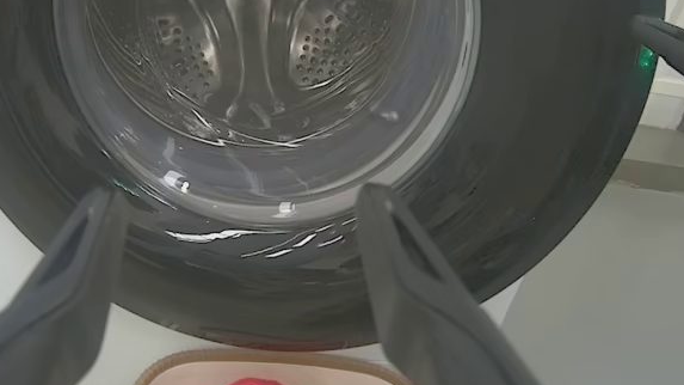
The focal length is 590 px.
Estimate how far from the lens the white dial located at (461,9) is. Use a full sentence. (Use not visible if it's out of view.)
not visible
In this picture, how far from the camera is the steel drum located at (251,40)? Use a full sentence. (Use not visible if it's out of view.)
From where the picture was taken, the steel drum located at (251,40) is about 47.7 cm away.
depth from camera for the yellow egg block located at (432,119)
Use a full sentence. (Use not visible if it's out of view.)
not visible
